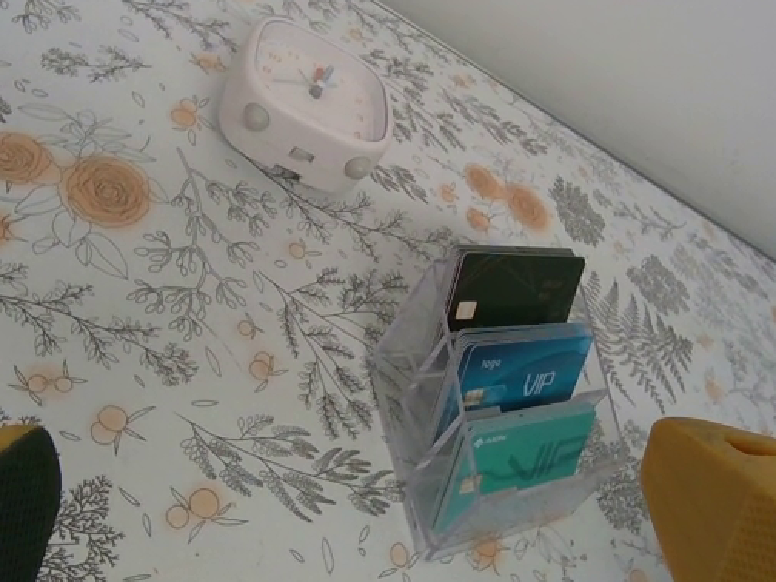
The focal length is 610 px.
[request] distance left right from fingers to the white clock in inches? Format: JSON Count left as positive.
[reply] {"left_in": 0.8}
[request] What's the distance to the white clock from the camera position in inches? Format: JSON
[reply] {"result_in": 12.7}
